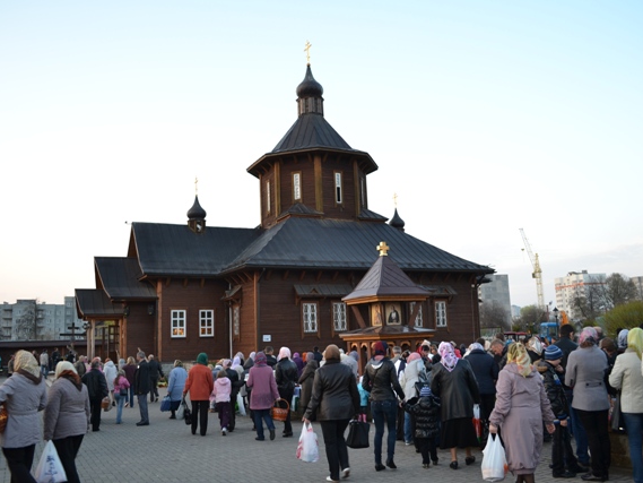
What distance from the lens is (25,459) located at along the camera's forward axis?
7692 millimetres

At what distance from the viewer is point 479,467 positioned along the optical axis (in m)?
9.80

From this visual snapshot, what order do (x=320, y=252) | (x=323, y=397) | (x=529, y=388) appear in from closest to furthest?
(x=529, y=388) → (x=323, y=397) → (x=320, y=252)

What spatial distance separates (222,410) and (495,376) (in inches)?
271

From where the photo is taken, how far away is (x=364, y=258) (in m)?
31.5

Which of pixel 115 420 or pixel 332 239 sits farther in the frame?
pixel 332 239

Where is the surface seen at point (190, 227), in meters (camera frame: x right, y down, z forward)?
(-7.42, -0.77, 36.02)

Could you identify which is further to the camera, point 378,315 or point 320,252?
point 320,252

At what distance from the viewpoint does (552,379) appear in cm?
920

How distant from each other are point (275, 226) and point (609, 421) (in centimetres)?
2654

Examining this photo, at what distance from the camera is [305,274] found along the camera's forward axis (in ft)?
98.6

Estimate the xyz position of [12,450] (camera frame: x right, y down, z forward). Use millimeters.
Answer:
(-3633, 2462, 7489)

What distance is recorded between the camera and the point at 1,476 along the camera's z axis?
1071 cm

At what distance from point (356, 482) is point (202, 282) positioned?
24.4 meters

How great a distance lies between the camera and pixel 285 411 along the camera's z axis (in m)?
13.0

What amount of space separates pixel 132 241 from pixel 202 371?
22.7 meters

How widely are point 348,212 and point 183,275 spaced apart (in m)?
9.81

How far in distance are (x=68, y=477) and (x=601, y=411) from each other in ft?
23.3

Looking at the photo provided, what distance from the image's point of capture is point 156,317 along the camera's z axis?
1266 inches

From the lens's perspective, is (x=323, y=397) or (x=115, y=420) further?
(x=115, y=420)

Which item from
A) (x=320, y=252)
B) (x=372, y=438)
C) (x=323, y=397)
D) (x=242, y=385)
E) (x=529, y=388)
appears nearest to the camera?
(x=529, y=388)

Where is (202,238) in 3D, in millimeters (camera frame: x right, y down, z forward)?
(-6604, -187, 35400)

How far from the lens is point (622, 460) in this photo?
365 inches
